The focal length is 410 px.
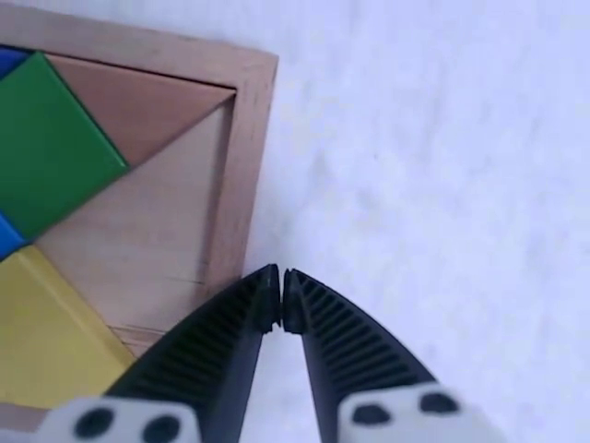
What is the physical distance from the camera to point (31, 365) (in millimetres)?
123

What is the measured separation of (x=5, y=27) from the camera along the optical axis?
0.11 m

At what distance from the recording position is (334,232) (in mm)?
132

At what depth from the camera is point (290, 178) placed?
0.420 ft

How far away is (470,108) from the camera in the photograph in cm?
12.6

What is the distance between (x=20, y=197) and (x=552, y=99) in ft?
0.52

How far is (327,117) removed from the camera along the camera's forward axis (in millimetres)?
125

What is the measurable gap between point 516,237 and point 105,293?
0.13 meters

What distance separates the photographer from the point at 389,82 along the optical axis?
12.4 cm

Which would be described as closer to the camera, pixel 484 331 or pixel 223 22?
pixel 223 22

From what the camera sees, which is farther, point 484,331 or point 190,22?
point 484,331

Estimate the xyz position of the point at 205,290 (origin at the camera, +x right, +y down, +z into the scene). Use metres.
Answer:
(-0.031, 0.021, 0.130)

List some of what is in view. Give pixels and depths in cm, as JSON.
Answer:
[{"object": "tray", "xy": [250, 121], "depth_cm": 11.7}]

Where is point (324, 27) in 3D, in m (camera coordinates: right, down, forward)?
(0.006, -0.056, 0.120)

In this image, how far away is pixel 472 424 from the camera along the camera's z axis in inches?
2.81

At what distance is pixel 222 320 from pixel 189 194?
0.134 ft

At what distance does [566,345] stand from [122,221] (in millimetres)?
151
